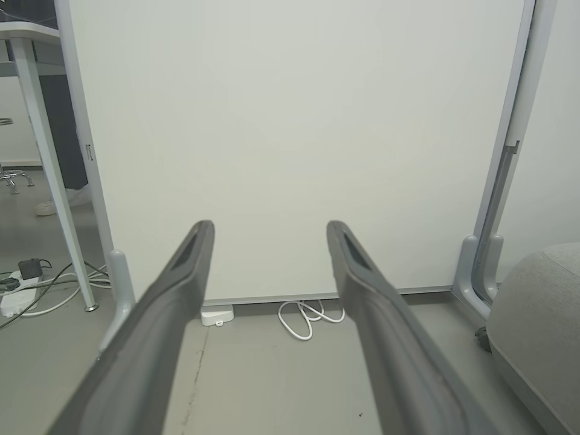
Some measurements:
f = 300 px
Input: Depth of the surface at (246, 411) from the viewer?
A: 1078 mm
B: 1899 mm
C: 613 mm
Output: C
Input: Let me know the depth of the surface at (544, 406).
A: 510 mm
B: 1108 mm
C: 235 mm
D: 2408 mm
Output: A
Input: What is the distance between the camera and the surface at (193, 25)?
A: 568 mm
B: 895 mm
Output: A
Input: Which is nearest the camera out of the surface at (56, 229) and the surface at (61, 388)?
A: the surface at (56, 229)
B: the surface at (61, 388)
Output: B
Input: Is the surface at (315, 222) more than 2000 mm from where the picture was taken?
A: No
B: Yes
Output: A
Input: distance from camera to the surface at (469, 200)?
A: 3161 mm
B: 793 mm
C: 6312 mm
D: 1583 mm
Output: B
